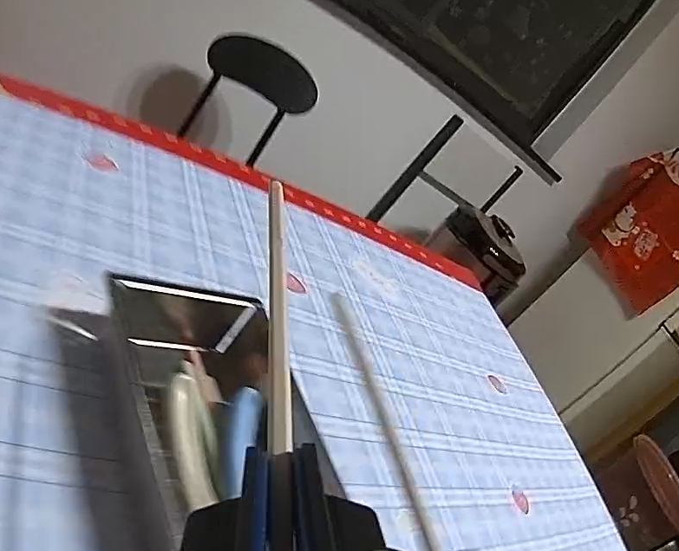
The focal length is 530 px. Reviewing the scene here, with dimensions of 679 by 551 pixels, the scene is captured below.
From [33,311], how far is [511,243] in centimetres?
138.8

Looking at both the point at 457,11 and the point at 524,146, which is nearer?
the point at 457,11

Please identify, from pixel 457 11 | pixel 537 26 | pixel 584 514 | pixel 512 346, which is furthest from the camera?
pixel 537 26

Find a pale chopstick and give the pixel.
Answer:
[280, 332]

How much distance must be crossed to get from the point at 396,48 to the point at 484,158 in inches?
20.04

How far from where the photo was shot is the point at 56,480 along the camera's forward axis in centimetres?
19.0

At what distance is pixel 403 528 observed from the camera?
1.002ft

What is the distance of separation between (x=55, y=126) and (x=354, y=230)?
13.71 inches

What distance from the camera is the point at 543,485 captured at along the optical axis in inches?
18.42

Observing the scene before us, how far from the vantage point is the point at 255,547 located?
0.264ft

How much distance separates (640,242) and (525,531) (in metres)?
1.642

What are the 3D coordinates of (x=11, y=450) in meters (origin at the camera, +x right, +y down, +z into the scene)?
(-0.137, 0.071, 0.185)

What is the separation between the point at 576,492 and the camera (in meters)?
0.508

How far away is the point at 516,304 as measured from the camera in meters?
2.193

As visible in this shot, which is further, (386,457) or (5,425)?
(386,457)

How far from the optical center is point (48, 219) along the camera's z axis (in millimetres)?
303

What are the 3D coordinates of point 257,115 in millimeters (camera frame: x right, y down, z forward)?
(-189, -390, 1246)

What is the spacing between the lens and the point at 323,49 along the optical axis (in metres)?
1.237
